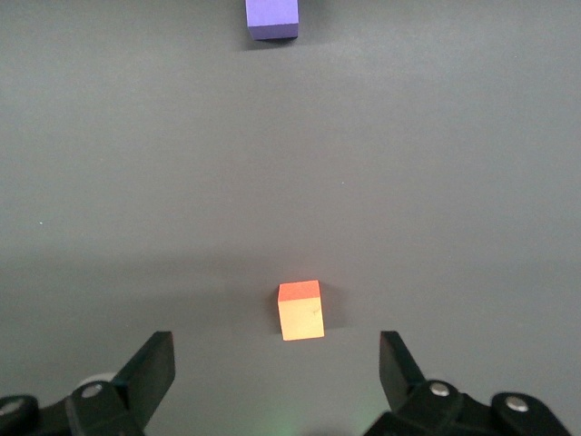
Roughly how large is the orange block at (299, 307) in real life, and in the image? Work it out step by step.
Real size ≈ 8.6 cm
Opposite edges: (297, 281), (303, 339)
Apparent size = √((303 − 297)² + (339 − 281)²) = 58 px
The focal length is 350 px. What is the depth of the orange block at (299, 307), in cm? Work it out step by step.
Distance from the camera = focal length × real size ÷ apparent size = 350 × 8.6 ÷ 58 = 51.9 cm
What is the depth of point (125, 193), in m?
0.526
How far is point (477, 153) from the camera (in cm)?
50.6
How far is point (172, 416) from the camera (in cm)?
61.9
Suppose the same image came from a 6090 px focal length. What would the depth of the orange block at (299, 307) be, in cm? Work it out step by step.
Distance from the camera = focal length × real size ÷ apparent size = 6090 × 8.6 ÷ 58 = 903.0 cm
